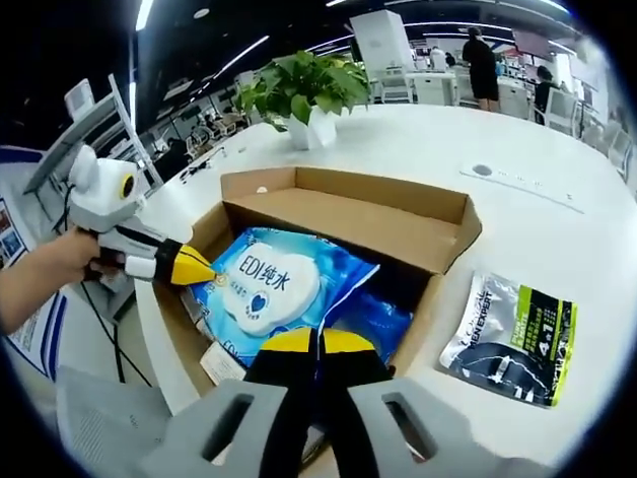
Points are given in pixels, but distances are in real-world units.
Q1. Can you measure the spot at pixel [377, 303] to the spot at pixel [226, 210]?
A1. 0.250 m.

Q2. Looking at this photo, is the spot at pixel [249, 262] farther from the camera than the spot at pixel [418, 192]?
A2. Nope.

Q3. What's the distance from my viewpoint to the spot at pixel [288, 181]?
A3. 0.381 m.

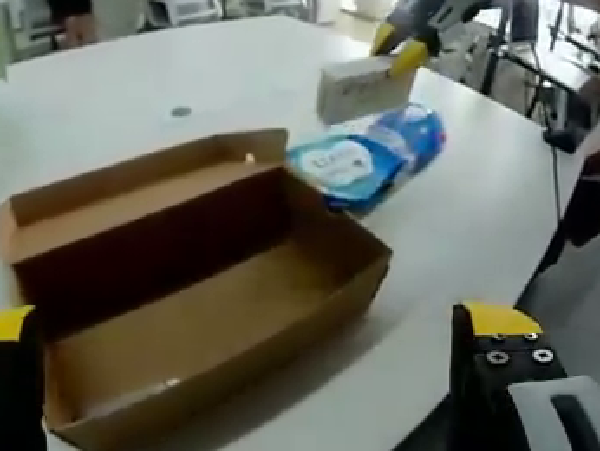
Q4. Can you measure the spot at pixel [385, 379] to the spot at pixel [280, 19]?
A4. 1.267 m.

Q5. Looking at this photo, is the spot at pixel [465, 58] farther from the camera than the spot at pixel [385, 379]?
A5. Yep.

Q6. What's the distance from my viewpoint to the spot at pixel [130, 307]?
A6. 0.330 m.

